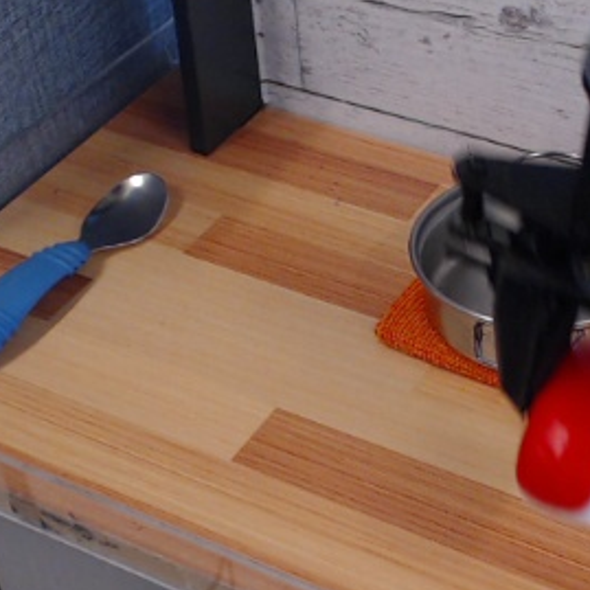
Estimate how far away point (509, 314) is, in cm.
35.4
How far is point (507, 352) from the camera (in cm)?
36.4
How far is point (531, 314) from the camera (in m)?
0.350
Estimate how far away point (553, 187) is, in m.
0.343
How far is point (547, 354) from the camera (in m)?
0.373
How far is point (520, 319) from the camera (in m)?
0.353
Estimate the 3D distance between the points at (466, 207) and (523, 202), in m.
0.023
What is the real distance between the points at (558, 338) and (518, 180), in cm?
5.2
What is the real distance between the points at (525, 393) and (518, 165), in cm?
6.4
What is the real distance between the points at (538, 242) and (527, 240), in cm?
0.3
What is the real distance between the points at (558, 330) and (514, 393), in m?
0.022
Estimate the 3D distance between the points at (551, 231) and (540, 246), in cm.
0.5
